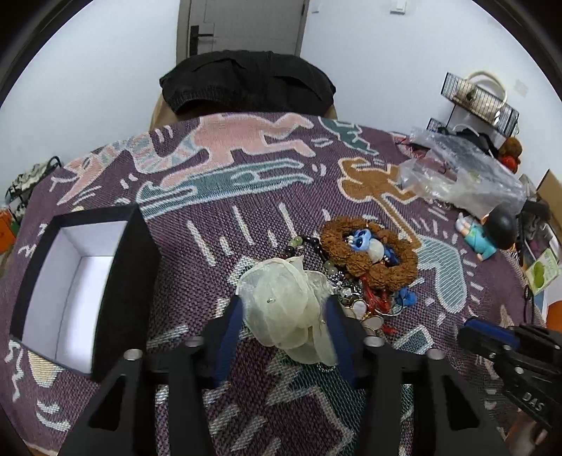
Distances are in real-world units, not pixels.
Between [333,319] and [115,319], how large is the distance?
4.58 inches

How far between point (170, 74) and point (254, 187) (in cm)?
47.5

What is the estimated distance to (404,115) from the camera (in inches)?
28.53

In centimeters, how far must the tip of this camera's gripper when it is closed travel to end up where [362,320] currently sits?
5.9

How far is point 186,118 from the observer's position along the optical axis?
41.7 centimetres

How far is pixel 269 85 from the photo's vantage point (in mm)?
448

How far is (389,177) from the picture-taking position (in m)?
0.309

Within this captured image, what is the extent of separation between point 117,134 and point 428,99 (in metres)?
1.695

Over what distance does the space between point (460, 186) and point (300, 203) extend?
24.2 cm

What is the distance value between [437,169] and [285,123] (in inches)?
11.18

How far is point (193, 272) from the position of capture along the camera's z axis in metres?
0.165

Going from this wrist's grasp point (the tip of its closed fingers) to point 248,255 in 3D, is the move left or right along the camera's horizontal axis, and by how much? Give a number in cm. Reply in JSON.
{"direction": "left", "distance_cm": 2.8}

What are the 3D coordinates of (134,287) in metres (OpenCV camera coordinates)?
(-0.096, 0.028, 0.114)

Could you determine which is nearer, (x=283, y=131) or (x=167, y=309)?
(x=167, y=309)

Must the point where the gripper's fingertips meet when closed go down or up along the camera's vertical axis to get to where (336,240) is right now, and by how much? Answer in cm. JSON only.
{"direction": "up", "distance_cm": 3.8}

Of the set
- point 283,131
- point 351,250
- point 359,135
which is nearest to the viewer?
point 351,250

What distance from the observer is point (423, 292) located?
0.580 feet

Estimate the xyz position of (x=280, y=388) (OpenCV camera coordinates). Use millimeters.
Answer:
(-1, 93, 117)

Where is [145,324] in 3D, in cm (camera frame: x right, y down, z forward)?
(-9.8, 5.7, 12.4)

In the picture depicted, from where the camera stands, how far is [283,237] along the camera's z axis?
200mm

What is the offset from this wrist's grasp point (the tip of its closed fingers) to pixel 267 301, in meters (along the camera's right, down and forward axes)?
(-0.010, 0.002, 0.006)

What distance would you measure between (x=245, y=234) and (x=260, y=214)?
0.097 ft

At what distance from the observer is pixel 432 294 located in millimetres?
177

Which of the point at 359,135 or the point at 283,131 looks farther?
the point at 359,135

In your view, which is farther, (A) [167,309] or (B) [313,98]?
(B) [313,98]

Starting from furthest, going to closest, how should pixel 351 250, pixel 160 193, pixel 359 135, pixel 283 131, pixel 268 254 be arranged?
pixel 359 135
pixel 283 131
pixel 160 193
pixel 268 254
pixel 351 250

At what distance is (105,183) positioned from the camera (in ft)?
0.748
